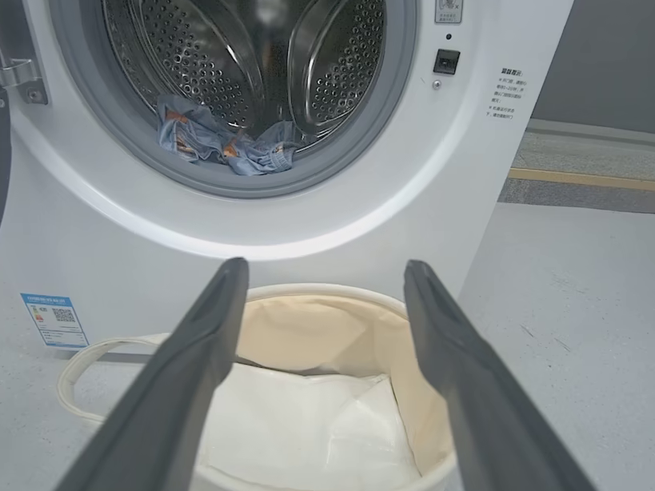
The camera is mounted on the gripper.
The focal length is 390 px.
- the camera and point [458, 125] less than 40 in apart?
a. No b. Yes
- b
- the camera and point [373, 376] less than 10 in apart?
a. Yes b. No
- b
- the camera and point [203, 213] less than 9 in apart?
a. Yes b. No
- b
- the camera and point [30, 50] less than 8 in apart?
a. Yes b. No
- b
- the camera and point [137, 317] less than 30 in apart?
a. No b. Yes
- b
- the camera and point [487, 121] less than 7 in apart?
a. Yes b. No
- b
